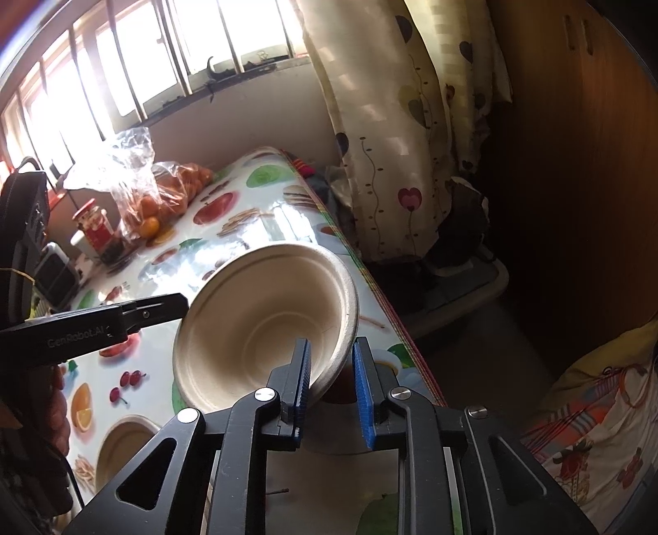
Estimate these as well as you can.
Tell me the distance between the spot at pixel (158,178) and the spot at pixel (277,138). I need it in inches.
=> about 12.7 inches
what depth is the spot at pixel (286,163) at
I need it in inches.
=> about 17.7 inches
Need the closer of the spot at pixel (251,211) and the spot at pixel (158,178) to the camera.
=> the spot at pixel (251,211)
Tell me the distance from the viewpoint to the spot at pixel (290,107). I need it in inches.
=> about 20.9 inches
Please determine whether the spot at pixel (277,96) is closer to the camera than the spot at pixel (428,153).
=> no
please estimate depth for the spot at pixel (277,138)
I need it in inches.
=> about 22.7 inches
